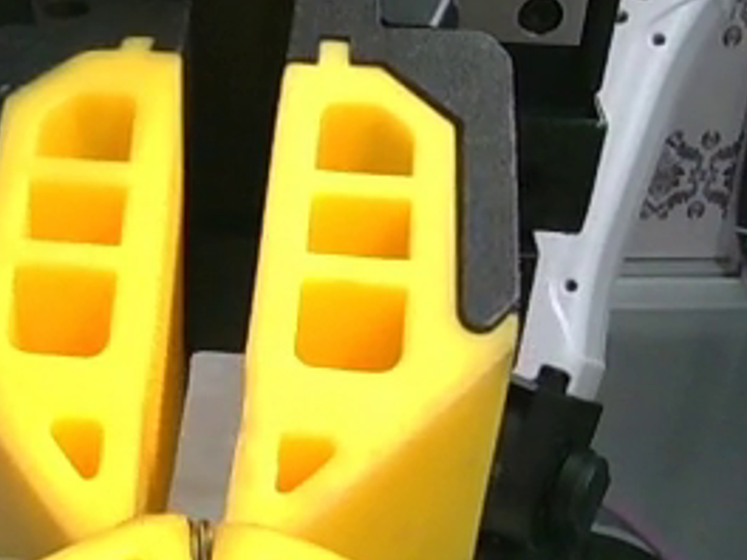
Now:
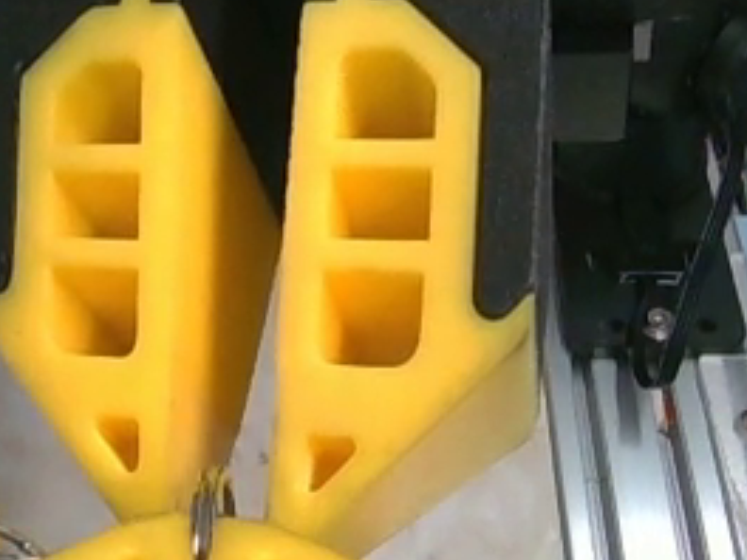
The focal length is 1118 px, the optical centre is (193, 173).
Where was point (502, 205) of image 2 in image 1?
moved
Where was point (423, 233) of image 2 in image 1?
moved
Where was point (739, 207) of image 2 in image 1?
out of view
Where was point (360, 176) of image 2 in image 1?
moved
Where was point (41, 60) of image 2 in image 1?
moved
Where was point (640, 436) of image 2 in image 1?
out of view
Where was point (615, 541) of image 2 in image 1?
out of view
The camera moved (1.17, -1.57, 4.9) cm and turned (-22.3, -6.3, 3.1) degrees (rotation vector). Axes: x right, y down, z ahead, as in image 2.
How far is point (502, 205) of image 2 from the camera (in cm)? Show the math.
In image 1: it moved, so can't triangulate
Estimated depth ≈ 10.8 cm
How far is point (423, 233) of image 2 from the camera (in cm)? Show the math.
In image 1: it moved, so can't triangulate
Estimated depth ≈ 11.8 cm
